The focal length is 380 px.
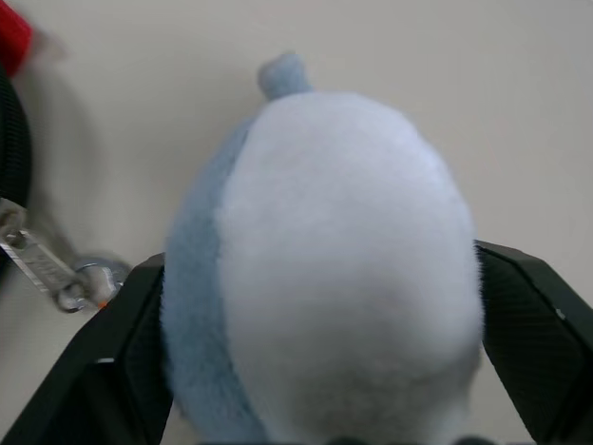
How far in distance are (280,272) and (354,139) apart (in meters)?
0.028

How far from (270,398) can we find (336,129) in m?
0.050

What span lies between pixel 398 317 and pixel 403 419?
0.018 m

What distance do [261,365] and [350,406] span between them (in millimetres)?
17

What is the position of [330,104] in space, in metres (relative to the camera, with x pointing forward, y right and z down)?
(0.074, 0.007, -0.024)

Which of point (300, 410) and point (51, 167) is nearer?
point (300, 410)

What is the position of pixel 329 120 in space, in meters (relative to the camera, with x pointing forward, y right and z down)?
(0.072, 0.006, -0.020)

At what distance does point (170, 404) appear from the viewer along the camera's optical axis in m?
0.073

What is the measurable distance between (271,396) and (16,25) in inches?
5.88

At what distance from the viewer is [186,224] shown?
0.070 meters

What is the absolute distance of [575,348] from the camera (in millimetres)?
61

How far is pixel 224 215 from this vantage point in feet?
0.216

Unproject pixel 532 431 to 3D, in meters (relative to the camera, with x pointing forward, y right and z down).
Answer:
(0.072, 0.045, 0.040)

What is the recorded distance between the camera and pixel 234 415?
0.067 metres

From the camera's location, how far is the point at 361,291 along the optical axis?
63mm

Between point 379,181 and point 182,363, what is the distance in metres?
0.049

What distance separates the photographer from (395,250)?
2.55 inches

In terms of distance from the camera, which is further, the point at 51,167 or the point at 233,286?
the point at 51,167

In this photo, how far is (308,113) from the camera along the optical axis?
0.240 feet

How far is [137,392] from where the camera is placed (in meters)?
0.061

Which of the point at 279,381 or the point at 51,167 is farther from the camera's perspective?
the point at 51,167
